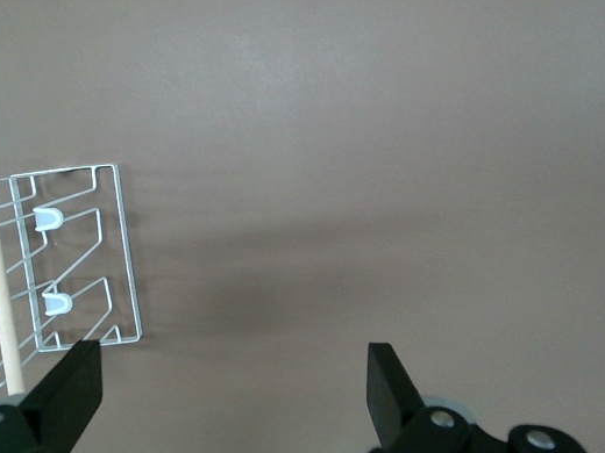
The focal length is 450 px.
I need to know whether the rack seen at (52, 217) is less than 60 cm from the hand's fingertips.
yes

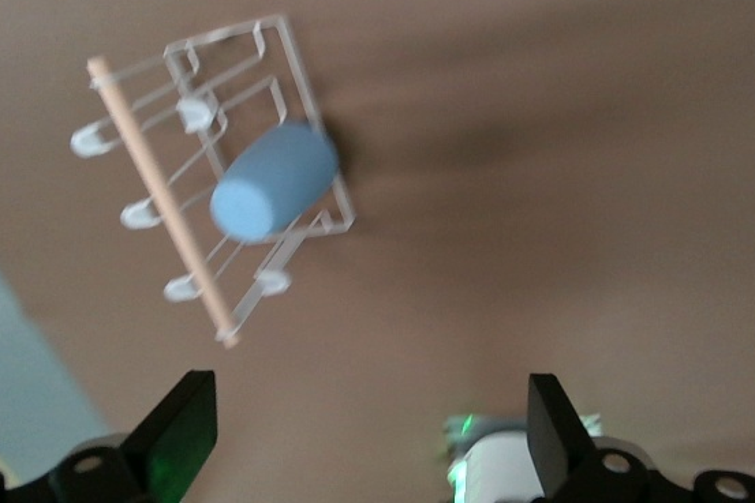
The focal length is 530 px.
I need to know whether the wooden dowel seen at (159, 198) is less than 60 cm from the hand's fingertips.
yes

